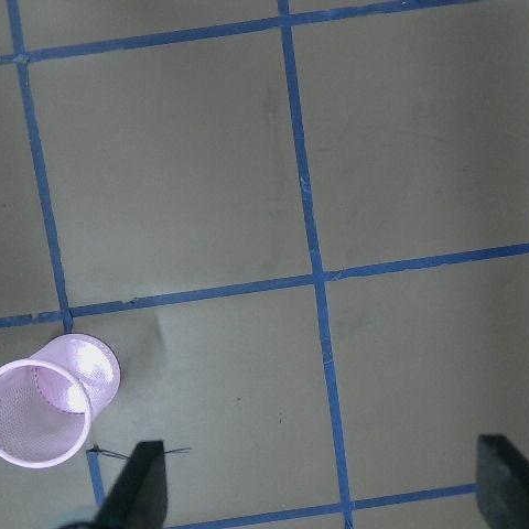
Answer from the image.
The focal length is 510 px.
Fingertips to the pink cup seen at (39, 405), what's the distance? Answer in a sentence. The gap between the jaw tips and the pink cup seen at (39, 405) is about 41.5 cm.
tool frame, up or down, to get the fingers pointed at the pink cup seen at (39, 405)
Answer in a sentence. In the gripper frame, the vertical direction toward the pink cup seen at (39, 405) is down.
